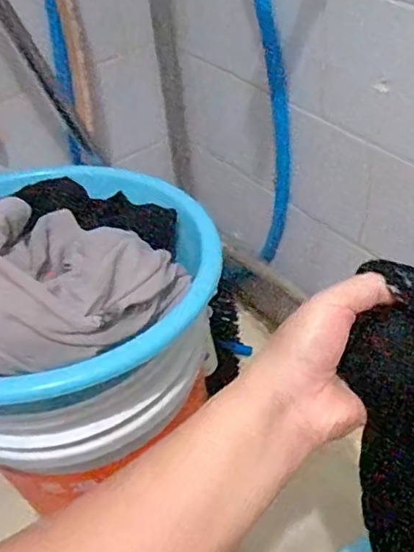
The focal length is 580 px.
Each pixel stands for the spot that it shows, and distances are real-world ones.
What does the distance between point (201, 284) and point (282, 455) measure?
25.5 cm

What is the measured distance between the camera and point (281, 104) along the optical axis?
2.247 ft

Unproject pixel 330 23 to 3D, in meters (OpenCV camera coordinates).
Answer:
(0.127, -0.258, 0.578)

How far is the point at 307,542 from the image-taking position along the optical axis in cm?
77.3

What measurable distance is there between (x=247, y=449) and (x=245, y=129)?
0.605 meters

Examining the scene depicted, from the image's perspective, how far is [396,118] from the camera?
0.583 meters

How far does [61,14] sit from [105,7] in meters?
0.068

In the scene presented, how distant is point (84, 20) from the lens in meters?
0.730

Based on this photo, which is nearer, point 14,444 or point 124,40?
point 14,444

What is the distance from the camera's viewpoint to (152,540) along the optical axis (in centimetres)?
29.1

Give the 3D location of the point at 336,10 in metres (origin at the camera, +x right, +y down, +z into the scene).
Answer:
(0.130, -0.265, 0.564)

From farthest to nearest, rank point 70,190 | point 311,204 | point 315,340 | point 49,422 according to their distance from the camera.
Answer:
point 311,204
point 70,190
point 49,422
point 315,340

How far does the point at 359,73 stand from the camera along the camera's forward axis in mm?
591

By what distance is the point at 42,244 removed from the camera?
547 mm

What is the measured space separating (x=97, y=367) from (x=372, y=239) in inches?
14.63

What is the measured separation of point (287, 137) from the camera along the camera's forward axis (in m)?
0.711

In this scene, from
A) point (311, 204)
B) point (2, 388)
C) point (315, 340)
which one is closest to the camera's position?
point (315, 340)

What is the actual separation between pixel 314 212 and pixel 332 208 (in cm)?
3.3

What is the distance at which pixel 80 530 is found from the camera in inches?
11.85

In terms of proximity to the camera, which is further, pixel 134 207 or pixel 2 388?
pixel 134 207

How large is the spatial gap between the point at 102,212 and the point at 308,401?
1.385ft

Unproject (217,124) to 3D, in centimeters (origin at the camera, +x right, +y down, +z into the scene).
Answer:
(1.8, -22.2, 84.5)

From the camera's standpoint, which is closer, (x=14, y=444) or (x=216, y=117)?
(x=14, y=444)
